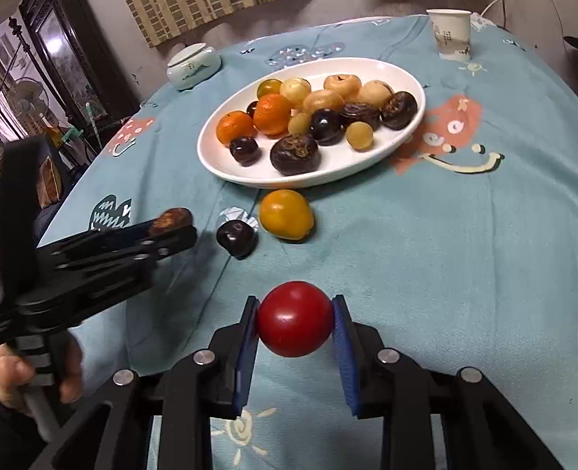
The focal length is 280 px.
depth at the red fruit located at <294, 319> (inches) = 4.0
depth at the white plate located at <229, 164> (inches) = 11.1
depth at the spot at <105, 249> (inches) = 7.4
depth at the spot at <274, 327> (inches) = 4.0
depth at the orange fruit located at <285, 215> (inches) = 7.8
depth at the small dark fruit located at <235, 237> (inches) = 8.4
